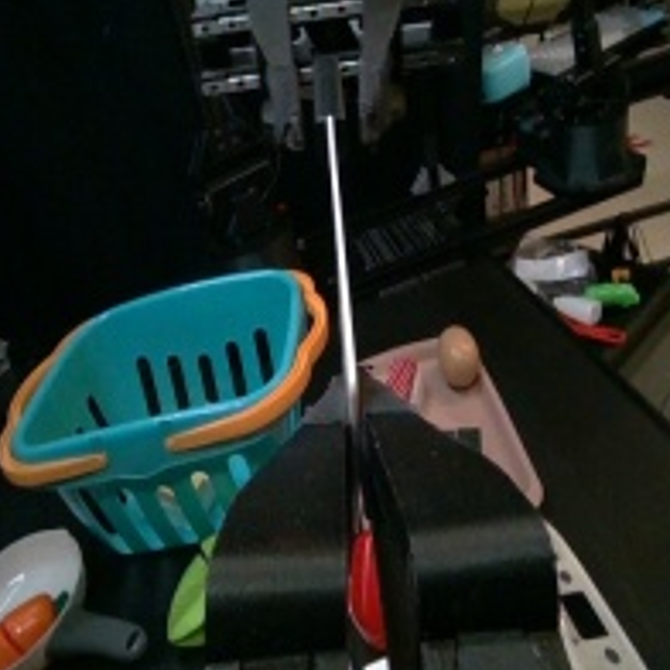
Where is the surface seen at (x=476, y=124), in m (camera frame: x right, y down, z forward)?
(0.266, -0.297, 0.994)

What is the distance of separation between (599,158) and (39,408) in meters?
0.771

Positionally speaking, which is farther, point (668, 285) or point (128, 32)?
point (668, 285)

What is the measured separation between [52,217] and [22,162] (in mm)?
70

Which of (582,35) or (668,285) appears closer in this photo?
(582,35)

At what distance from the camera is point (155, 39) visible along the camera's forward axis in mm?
737

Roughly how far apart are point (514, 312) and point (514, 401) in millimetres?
129

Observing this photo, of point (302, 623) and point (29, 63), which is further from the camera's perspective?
point (29, 63)

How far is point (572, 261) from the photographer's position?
3.485 ft

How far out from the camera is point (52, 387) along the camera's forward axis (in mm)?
505

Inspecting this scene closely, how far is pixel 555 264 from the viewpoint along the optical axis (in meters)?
1.072

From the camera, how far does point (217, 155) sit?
62.7cm

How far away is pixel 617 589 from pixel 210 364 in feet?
1.353

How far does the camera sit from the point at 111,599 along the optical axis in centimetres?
47.2

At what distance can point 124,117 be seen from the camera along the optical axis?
0.767 metres

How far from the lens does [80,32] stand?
2.349ft

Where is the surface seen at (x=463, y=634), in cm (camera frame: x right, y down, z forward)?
(1.7, 3.0, 7.1)

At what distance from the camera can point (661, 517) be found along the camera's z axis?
40.8 cm

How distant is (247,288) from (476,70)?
24.43 inches

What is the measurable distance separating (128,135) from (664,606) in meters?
0.760

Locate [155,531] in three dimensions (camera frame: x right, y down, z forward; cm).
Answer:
(-15.7, 12.9, 47.1)

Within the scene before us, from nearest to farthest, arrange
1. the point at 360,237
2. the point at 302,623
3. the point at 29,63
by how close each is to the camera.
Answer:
the point at 302,623
the point at 29,63
the point at 360,237

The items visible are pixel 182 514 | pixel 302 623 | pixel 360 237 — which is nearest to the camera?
pixel 302 623
